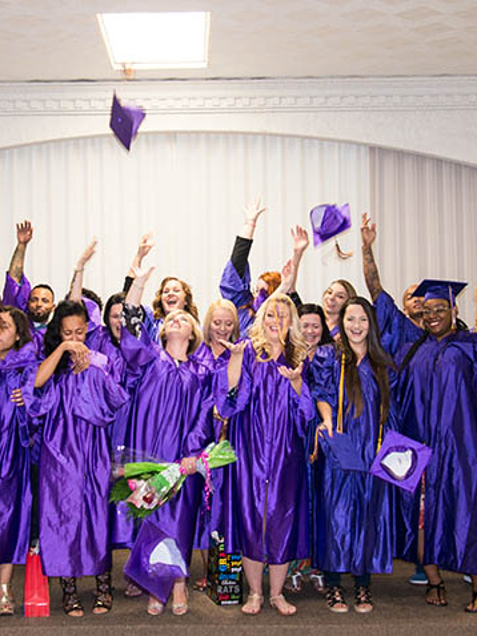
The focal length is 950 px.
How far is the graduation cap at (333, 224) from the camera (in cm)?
625.0
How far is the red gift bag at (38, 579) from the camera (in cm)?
460.5
